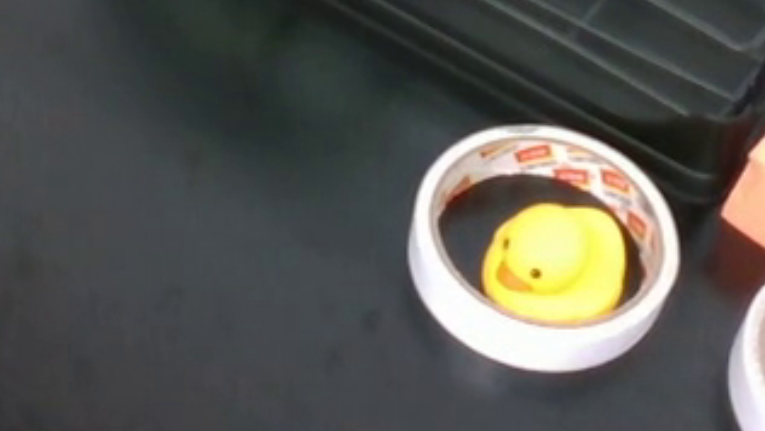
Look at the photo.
Which direction, left or right, would you tug the yellow duck to get it nearer the middle of the image? Answer: left
Is the left half of the image free of the yellow duck? Answer: yes
